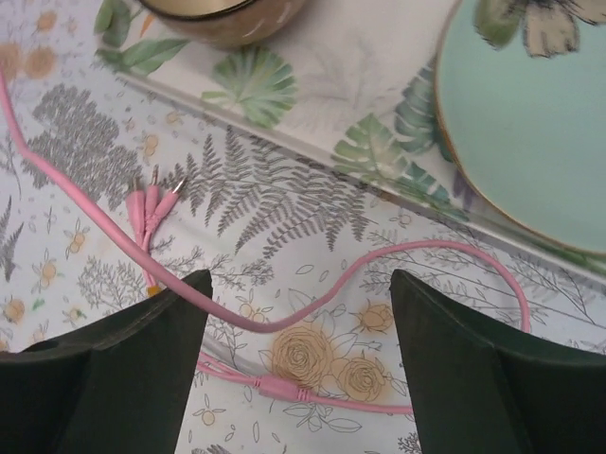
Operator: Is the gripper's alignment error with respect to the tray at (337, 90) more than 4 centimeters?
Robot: no
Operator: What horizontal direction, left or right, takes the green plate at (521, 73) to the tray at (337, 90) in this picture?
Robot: left
